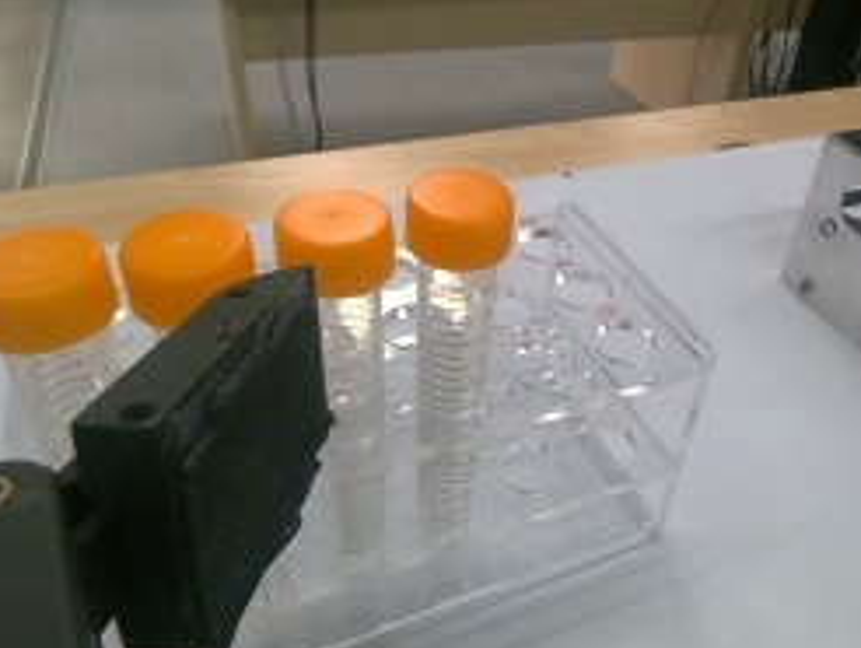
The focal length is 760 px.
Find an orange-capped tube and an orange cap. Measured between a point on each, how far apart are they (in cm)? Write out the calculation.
Orange-capped tube: pixel (187, 257), depth ≈ 12.3 cm
Orange cap: pixel (36, 288), depth ≈ 11.4 cm
Gap in the image plane ≈ 1.9 cm
Depth gap = 12.3 − 11.4 = 0.9 cm
Total distance = √(gap in the image plane² + depth gap²) = √(1.9² + 0.9²) = 2.1 cm
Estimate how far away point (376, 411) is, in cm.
16.2
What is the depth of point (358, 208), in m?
0.14
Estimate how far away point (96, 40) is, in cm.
237.9
